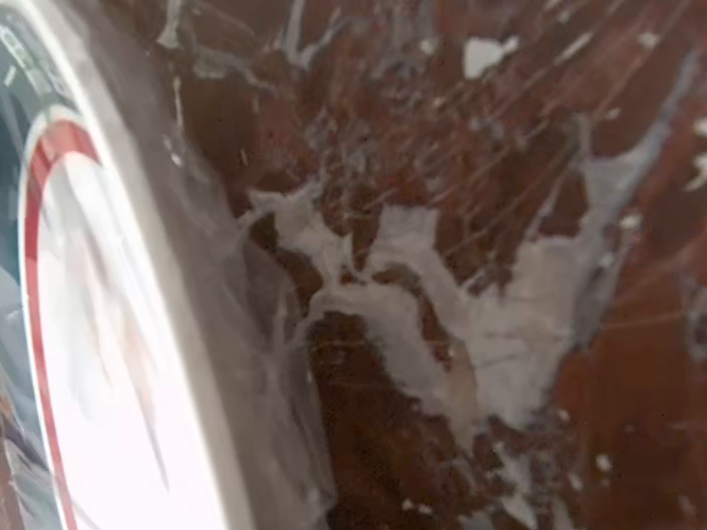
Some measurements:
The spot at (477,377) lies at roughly eleven centimetres from the camera.
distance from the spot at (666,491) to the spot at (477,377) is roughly three centimetres
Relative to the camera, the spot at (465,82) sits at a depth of eleven centimetres.
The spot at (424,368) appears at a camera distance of twelve centimetres.
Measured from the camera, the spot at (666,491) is nine centimetres away.
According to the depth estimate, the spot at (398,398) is twelve centimetres from the camera.
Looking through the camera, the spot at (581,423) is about ten centimetres away.
